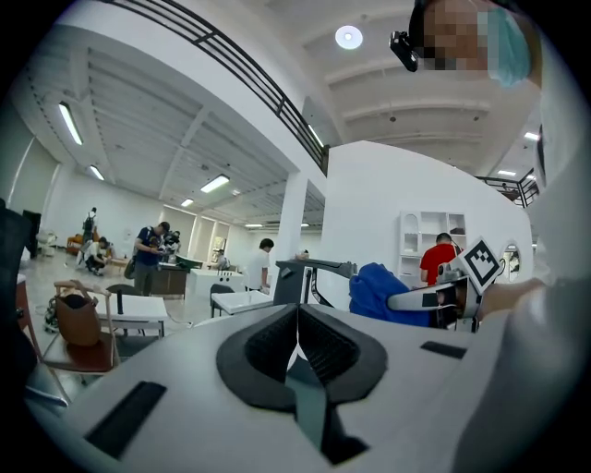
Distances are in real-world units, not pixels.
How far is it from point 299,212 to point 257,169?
132.7 cm

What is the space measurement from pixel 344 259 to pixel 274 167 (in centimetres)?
206.0

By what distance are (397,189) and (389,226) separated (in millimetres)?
699

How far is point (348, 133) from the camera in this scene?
4320 millimetres

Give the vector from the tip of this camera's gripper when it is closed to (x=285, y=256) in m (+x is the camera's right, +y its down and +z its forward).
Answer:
(-0.135, 0.219, 1.685)

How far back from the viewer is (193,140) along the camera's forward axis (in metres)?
1.69

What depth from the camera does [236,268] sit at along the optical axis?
5.29 metres

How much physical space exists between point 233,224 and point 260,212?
1.56 m

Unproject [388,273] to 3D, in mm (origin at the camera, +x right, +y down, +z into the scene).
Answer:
(152, 63, 200)

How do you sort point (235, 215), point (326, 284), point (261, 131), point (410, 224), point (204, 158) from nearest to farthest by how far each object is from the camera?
point (326, 284)
point (261, 131)
point (410, 224)
point (204, 158)
point (235, 215)

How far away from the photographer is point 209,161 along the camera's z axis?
6.627ft

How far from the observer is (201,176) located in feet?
9.39

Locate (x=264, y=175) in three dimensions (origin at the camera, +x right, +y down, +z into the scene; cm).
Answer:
(-63.0, -123.0, 266.9)

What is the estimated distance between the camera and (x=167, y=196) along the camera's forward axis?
3.69m

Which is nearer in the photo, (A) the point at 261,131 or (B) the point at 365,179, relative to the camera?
(A) the point at 261,131

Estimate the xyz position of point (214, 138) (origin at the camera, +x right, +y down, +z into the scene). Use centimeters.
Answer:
(-122.3, -147.6, 168.3)

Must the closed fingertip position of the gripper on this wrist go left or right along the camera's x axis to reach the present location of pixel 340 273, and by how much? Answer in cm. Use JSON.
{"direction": "right", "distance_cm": 34.0}

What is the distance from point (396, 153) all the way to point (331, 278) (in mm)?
2814

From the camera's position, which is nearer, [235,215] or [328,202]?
[328,202]

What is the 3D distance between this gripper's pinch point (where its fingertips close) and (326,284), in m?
1.02

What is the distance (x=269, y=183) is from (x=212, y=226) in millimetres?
3693

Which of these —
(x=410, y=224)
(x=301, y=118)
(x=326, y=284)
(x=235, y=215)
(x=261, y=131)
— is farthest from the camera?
(x=235, y=215)

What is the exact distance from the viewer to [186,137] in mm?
1410

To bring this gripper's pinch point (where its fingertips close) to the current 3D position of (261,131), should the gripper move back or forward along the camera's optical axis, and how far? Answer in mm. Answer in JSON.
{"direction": "forward", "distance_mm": 1241}

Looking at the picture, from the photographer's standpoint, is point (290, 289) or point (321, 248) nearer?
point (290, 289)

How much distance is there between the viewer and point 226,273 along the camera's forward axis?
3601 millimetres

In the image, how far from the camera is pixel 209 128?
150.2 centimetres
